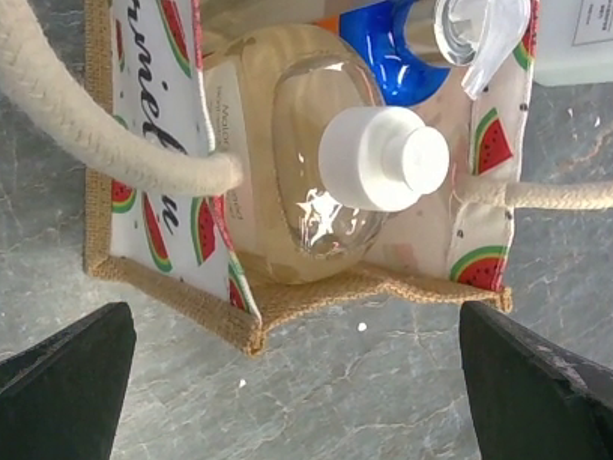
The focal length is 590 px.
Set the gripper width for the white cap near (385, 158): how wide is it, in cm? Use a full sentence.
To grasp the white cap near (385, 158), the gripper must open about 3.7 centimeters.
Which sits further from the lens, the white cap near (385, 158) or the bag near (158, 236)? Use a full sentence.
Checking the bag near (158, 236) against the white cap near (385, 158), the farther from the camera turns out to be the bag.
